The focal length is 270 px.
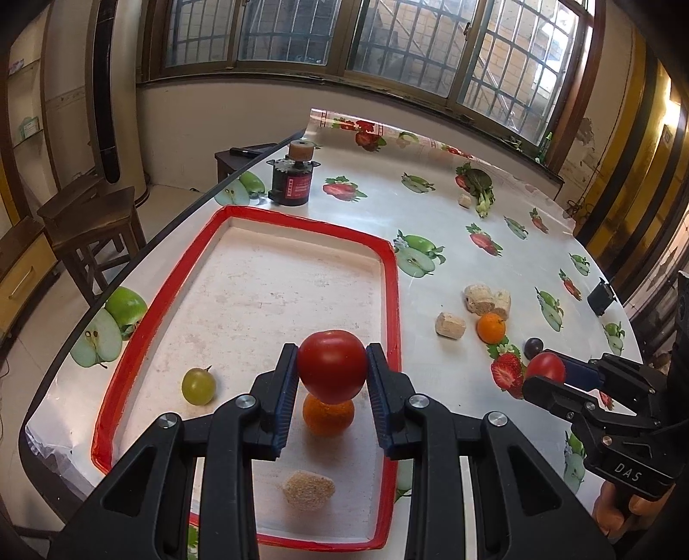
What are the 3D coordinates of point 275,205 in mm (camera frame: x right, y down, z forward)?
(-80, -111, 367)

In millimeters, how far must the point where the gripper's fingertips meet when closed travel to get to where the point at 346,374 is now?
27

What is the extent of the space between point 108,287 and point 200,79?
1.608m

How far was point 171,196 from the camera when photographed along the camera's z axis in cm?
161.8

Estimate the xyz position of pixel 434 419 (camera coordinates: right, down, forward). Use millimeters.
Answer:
(31, 41, 68)

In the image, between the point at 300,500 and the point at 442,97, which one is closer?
the point at 300,500

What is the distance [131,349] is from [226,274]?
125 millimetres

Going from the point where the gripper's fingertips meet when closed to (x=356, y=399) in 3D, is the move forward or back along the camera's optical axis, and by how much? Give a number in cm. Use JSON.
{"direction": "forward", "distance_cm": 6.7}

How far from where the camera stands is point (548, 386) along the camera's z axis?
0.349 ft

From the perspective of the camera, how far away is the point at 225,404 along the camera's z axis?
7.5 cm

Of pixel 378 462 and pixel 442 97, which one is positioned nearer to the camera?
pixel 378 462

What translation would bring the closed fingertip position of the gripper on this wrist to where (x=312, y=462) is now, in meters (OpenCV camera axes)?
(-0.013, 0.093, 0.026)

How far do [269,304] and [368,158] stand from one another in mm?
463

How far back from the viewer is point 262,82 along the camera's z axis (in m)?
1.092

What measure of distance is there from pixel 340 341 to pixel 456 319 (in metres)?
0.187

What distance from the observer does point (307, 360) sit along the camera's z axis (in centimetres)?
10.7

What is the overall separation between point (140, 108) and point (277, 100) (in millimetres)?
1109

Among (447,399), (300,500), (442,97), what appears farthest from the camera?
(442,97)

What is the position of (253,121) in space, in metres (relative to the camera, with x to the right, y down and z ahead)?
(-0.443, -0.917, 1.264)

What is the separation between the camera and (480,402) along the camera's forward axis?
0.687 feet

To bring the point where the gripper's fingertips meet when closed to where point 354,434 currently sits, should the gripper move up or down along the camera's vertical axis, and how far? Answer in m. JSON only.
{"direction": "down", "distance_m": 0.080}

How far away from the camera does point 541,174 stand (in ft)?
3.419

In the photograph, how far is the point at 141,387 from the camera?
0.161m

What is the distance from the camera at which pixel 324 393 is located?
4.20 inches

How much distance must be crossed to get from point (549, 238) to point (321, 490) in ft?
2.552

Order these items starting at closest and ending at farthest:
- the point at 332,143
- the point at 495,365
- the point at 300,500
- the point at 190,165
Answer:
1. the point at 300,500
2. the point at 495,365
3. the point at 332,143
4. the point at 190,165

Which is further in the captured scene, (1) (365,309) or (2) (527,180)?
(2) (527,180)
